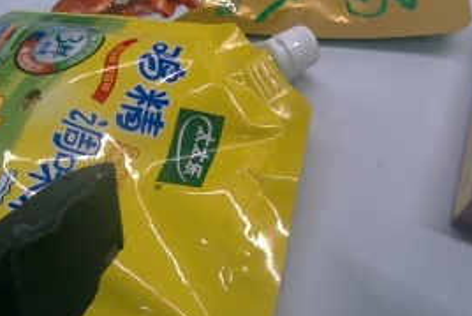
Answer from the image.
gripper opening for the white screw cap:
21 mm.
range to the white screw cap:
169 mm.
